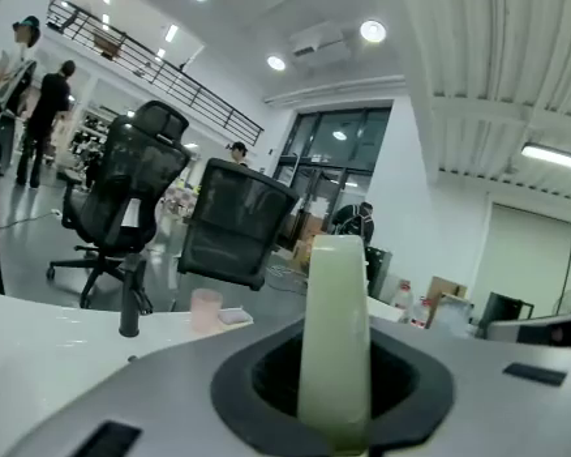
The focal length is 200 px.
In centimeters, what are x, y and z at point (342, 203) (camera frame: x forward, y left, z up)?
(475.6, -140.9, 63.7)

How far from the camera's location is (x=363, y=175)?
4.50 metres

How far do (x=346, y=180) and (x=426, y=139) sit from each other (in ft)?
9.52

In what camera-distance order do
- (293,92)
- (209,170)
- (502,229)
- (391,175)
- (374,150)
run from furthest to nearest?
(293,92) → (374,150) → (391,175) → (502,229) → (209,170)

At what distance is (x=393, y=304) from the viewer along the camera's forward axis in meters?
2.65

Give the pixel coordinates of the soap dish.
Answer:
(334,297)

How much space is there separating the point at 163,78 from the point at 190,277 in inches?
233.15

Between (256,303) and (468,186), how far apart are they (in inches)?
152.22

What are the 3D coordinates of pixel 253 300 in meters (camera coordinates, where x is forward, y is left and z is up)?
(1.843, 0.312, -0.681)

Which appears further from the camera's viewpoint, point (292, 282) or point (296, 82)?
point (296, 82)

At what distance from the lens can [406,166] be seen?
11.115 ft

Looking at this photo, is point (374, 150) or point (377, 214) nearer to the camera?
point (377, 214)

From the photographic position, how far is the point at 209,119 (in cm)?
550.1

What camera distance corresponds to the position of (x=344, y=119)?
5203 millimetres

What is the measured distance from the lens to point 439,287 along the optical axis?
8.533 ft

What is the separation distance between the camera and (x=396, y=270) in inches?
125.63

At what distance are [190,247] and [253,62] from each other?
22.732 feet

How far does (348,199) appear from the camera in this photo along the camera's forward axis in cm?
465.5
